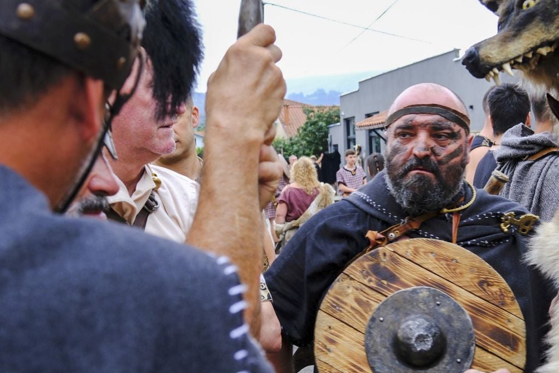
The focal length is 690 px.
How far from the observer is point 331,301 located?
262 cm

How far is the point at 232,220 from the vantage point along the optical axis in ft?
4.33

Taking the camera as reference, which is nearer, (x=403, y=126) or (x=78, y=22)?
(x=78, y=22)

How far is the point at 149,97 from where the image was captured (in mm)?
2204

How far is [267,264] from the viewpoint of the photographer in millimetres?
3308

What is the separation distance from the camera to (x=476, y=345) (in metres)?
2.41

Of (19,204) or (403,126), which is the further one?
(403,126)

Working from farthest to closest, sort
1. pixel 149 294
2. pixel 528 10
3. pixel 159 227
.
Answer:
pixel 159 227 → pixel 528 10 → pixel 149 294

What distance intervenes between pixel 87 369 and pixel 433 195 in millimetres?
2408

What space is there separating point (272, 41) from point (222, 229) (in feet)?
1.59

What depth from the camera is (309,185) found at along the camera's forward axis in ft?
30.9

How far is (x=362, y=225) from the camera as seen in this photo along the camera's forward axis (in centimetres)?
297

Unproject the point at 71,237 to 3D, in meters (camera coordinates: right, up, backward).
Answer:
(-0.22, -0.05, -0.76)

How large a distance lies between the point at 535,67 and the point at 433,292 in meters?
0.96

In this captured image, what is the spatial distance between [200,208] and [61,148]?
46 centimetres

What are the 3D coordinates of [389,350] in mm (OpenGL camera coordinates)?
(402, -600, -2492)

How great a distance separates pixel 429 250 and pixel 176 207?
0.95m

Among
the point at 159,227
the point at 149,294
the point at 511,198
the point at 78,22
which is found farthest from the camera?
the point at 511,198

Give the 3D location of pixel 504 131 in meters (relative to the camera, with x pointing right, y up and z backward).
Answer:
(1.70, 0.42, -5.10)

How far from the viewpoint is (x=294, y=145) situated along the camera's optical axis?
39.5m

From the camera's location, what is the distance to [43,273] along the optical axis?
718 mm

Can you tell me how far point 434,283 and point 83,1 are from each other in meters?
1.92

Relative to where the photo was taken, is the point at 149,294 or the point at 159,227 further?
the point at 159,227
